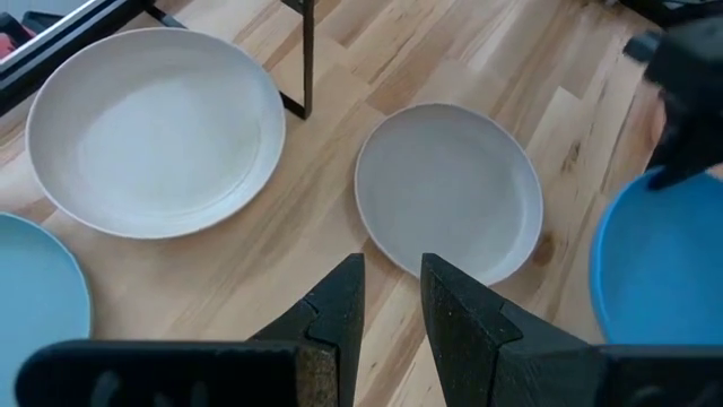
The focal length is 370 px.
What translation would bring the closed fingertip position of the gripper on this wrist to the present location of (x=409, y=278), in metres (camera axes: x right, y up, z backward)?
(0.031, -0.046, -0.222)

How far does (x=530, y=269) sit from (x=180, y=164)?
34.4 cm

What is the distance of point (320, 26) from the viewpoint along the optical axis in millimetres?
407

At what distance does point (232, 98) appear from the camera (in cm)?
35.7

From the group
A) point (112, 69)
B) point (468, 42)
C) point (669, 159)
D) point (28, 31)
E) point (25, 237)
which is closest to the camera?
point (25, 237)

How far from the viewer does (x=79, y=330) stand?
0.262 m

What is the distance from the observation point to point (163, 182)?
320 mm

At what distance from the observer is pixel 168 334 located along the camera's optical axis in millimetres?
283

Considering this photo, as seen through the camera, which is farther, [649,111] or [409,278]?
[649,111]

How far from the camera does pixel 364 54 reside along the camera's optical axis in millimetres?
405

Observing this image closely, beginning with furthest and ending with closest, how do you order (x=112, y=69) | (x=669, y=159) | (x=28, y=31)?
(x=28, y=31)
(x=112, y=69)
(x=669, y=159)

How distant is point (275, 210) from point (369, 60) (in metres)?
0.201

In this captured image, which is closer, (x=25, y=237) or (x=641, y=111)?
(x=25, y=237)

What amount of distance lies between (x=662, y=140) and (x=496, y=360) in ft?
1.096

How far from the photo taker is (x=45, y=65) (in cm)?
32.4

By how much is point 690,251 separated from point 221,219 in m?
0.408

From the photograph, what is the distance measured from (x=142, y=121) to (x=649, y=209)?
0.463 meters

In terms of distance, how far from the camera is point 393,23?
42.8 centimetres

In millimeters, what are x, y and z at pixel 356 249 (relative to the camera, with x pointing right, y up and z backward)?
(-7, -39, -332)

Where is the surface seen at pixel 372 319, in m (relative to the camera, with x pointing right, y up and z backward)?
(0.007, -0.097, -0.315)

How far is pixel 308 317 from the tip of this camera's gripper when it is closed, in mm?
47

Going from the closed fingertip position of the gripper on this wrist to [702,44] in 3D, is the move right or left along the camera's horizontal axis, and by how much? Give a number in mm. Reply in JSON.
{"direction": "right", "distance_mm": 195}

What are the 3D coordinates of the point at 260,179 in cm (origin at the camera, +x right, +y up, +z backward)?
(-8.9, 2.4, -31.5)

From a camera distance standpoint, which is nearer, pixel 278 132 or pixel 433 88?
pixel 278 132

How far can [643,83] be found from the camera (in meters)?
0.473

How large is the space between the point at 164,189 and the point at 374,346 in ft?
0.744

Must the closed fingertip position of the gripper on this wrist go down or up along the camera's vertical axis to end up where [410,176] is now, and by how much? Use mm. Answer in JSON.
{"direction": "up", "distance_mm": 48}
